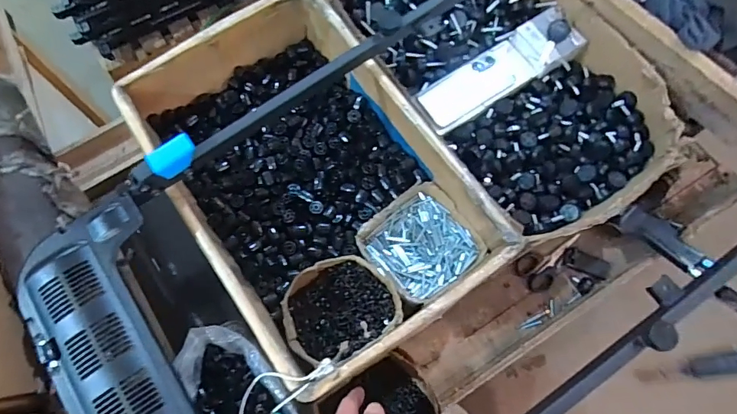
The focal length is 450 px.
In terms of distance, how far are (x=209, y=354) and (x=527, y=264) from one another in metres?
0.539

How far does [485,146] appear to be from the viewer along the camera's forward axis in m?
0.752

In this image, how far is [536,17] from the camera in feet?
2.582

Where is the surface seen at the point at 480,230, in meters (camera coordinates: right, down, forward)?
(0.164, 0.035, 0.686)

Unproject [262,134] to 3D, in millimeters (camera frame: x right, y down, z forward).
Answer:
(-179, -122, 738)

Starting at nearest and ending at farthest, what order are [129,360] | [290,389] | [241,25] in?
[129,360], [290,389], [241,25]

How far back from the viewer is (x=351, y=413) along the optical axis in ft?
1.655

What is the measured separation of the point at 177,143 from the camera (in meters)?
0.510

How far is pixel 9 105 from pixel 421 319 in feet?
2.243

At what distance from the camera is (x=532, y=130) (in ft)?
2.518

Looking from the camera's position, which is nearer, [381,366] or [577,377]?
[577,377]

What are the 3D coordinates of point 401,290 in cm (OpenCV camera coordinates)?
(4.7, 12.5, 67.5)

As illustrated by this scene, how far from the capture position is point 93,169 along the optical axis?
0.786 meters

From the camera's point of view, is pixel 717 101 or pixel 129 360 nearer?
pixel 129 360

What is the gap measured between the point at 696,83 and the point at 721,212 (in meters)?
0.238

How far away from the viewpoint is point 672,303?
53.4 centimetres

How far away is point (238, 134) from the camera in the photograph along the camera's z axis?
589 mm

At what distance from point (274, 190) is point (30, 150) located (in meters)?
0.353

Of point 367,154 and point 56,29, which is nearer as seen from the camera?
point 367,154

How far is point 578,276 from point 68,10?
4.909 ft

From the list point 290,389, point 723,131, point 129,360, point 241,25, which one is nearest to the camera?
point 129,360

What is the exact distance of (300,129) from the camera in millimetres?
753

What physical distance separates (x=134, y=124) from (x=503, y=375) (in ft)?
4.029
